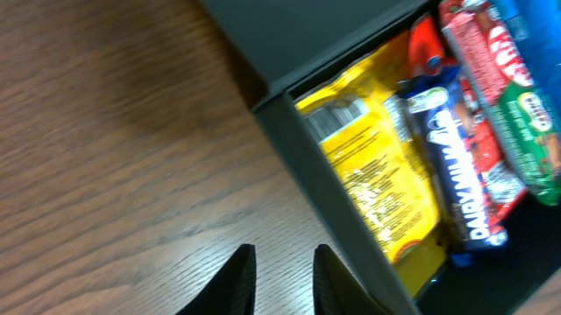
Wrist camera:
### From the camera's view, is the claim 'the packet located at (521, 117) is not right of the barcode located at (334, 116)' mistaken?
yes

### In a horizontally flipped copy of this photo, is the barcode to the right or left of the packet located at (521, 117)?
right

